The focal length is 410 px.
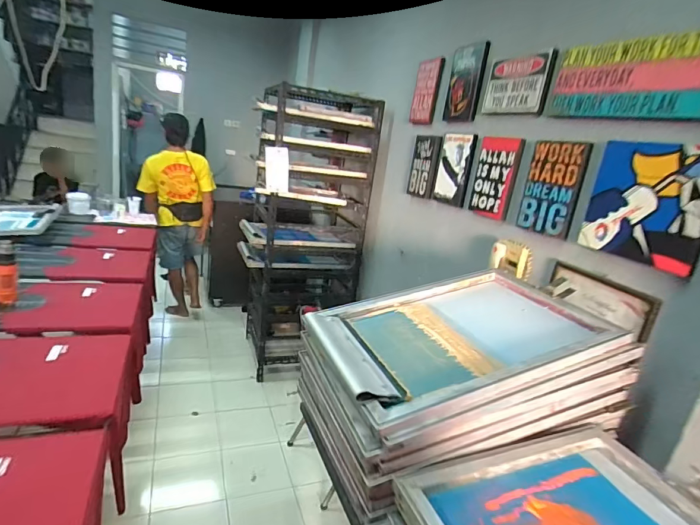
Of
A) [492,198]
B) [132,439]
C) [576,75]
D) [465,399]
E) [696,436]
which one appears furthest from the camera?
[132,439]

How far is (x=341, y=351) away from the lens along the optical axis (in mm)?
954

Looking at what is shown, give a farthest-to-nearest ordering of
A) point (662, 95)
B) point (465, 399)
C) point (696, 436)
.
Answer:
1. point (662, 95)
2. point (696, 436)
3. point (465, 399)

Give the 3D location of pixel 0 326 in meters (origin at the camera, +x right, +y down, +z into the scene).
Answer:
(-1.210, 0.223, 1.433)

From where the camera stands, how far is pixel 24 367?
119.6cm

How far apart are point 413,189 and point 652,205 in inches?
52.93

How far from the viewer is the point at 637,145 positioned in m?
1.14

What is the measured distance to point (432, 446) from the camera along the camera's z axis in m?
0.80

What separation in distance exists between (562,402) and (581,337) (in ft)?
0.75

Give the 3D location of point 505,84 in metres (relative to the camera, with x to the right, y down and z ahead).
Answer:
(0.623, -0.713, 1.653)

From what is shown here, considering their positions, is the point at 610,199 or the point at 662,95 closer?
the point at 662,95

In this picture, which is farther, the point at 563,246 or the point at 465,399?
the point at 563,246

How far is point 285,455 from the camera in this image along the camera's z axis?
2.31 meters

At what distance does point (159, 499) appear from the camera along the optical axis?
1951 mm

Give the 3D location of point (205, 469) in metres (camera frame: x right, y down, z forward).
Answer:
(-0.755, 1.085, 2.169)

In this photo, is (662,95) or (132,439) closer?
(662,95)

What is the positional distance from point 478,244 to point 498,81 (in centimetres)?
67.6

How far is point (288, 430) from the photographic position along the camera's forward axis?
248.5 cm

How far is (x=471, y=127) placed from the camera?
186.8cm

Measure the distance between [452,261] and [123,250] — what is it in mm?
1862

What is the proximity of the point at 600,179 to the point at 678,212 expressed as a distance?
0.26m

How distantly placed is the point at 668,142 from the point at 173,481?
2.43 meters

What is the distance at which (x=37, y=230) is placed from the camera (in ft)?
7.49
